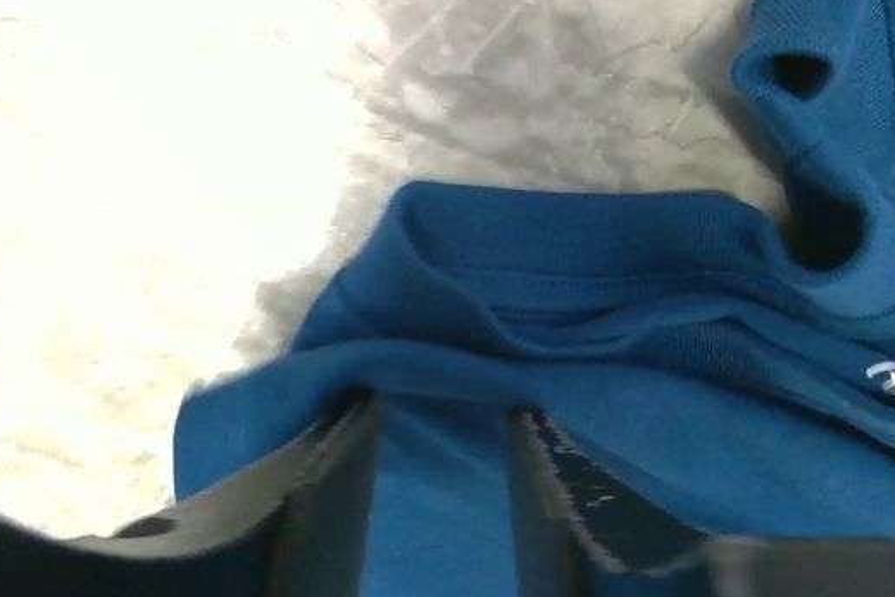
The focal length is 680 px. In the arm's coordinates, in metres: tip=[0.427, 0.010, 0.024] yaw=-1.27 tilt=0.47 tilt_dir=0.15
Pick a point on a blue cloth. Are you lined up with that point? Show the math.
Blue cloth: at (771, 387)
Going straight down, the gripper lands at: (441, 407)
Error right in the image ≈ 0.070 m
Error up in the image ≈ 0.007 m
Image right, in the arm's axes = (cos(yaw), sin(yaw)) = (cos(-1.27), sin(-1.27)) = (0.296, -0.955)
Image up, in the arm's axes = (-sin(yaw), cos(yaw)) = (0.955, 0.296)
Move = error right × image right + error up × image up = 0.070 × (0.296, -0.955) + 0.007 × (0.955, 0.296) = (0.027, -0.065) m
New position = tip + move = (0.427, 0.010) + (0.027, -0.065) = (0.454, -0.055) m
Distance to move = √(0.027² + (-0.065)²) = 0.070 m
Lined up (within 0.02 m)? 0.070 ≥ 0.02, so no
